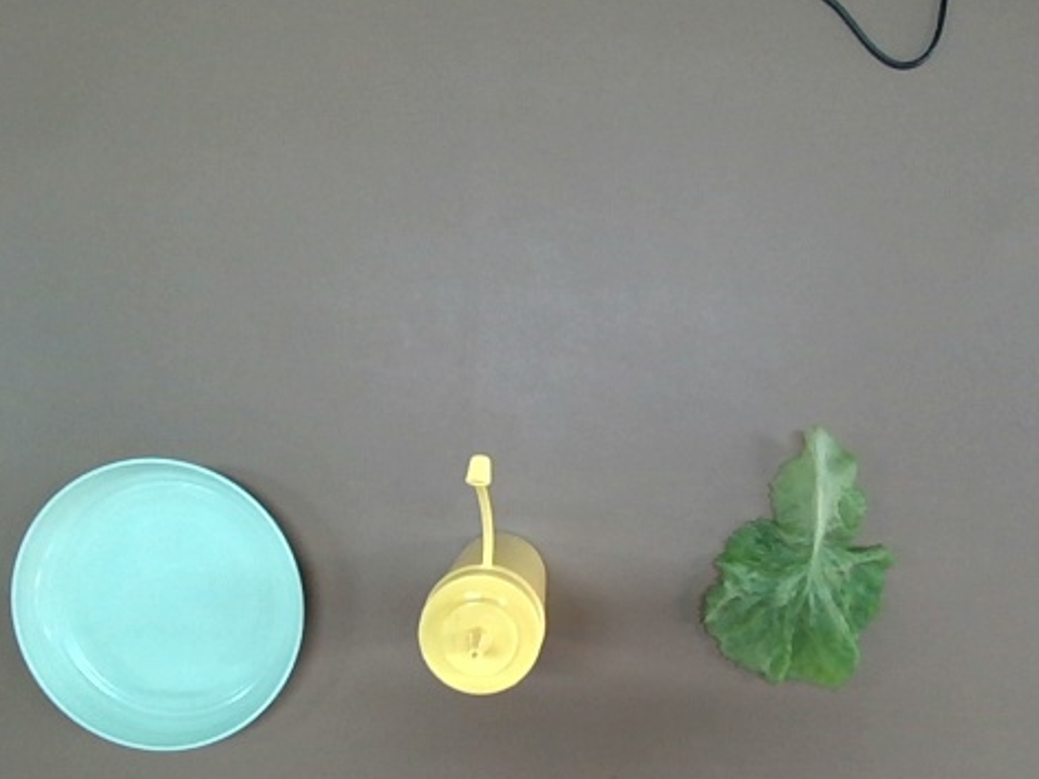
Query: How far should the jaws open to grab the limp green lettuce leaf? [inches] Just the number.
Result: 4.3
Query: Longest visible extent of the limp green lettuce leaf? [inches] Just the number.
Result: 6.4
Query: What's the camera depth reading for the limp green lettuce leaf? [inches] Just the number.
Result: 22.2
